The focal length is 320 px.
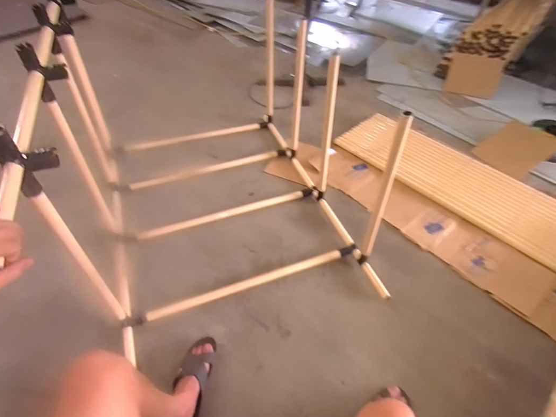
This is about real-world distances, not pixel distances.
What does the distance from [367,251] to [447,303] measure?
0.303 meters

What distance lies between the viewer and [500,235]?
51.85 inches

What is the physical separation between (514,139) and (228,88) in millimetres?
1622

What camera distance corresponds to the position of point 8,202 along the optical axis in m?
0.463

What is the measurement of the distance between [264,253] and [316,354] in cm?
38.1

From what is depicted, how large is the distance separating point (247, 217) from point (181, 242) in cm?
27.5

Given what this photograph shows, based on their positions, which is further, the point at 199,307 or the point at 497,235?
the point at 497,235

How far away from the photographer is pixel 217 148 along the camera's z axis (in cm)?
175.5

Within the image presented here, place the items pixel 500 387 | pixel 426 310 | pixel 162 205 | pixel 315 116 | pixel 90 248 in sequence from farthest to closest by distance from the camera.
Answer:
pixel 315 116
pixel 90 248
pixel 162 205
pixel 426 310
pixel 500 387

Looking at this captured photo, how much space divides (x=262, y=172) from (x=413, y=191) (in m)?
0.684

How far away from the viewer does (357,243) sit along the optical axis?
1269mm

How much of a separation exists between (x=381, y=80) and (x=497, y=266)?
147.5 centimetres

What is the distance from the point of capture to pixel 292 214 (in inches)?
54.23

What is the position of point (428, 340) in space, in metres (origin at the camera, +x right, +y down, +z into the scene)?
(0.473, 0.416, 1.040)

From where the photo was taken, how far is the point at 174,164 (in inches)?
69.51

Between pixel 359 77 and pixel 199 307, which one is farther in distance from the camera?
pixel 359 77

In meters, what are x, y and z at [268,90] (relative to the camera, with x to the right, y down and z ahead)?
(-0.051, -0.593, 1.611)

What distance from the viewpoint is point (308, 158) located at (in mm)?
1539

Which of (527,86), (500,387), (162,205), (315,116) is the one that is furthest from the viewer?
(527,86)

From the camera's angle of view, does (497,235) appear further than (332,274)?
Yes

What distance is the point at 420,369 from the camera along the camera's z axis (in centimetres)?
99.5

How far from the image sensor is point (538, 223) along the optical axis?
1.346 metres

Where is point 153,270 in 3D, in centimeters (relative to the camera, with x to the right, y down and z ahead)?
(-43.8, 21.8, 111.1)
